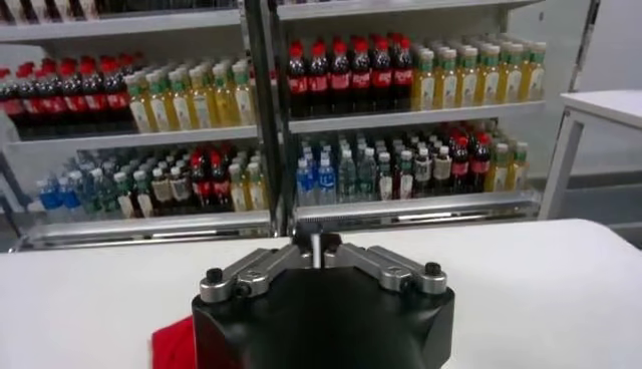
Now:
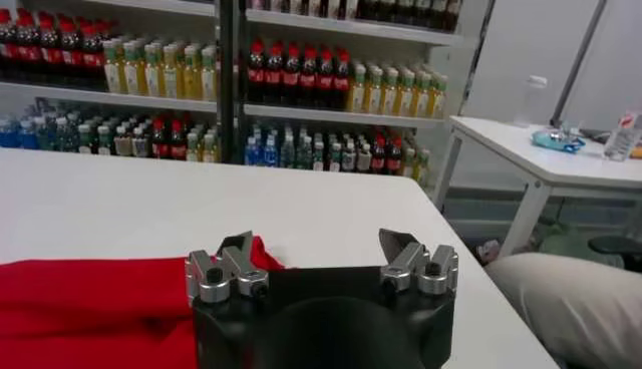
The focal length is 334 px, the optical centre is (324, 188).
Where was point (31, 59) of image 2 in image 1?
[57, 111]
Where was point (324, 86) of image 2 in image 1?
[383, 84]
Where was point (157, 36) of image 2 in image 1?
[183, 60]
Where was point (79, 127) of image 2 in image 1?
[115, 176]
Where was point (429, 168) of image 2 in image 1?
[528, 165]
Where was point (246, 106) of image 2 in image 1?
[291, 124]
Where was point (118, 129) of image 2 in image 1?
[155, 172]
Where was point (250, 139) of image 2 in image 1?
[300, 162]
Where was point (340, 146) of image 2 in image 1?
[411, 155]
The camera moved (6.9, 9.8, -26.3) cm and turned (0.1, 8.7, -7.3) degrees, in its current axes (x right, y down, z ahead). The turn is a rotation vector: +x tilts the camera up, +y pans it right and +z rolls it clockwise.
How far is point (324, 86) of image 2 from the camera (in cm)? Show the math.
Match in image 1: (383, 84)
Lens distortion: small
With the camera's turn undone = (383, 84) rotated by (-0.1, -8.7, 7.3) degrees = (344, 91)
Disparity in x = 344 - 324 = 20 px
Pixels from centre = 344 - 324 = 20 px
Depth = (focal length * move right - pixels from centre * move ahead) / disparity = (334 * 6.9 - 20 * (-26.3)) / 20 = (2304.6 - (-526)) / 20 = 2830.6 / 20 = 141.5 cm
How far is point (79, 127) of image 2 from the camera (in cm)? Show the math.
Match in image 1: (115, 176)
Lens distortion: small
With the camera's turn undone = (115, 176) rotated by (-0.1, -8.7, 7.3) degrees = (40, 142)
Disparity in x = 40 - 79 = -39 px
Pixels from centre = 40 - 324 = -284 px
Depth = (focal length * move right - pixels from centre * move ahead) / disparity = (334 * 6.9 - (-284) * (-26.3)) / (-39) = (2304.6 - 7469.2) / (-39) = -5164.6 / (-39) = 132.4 cm
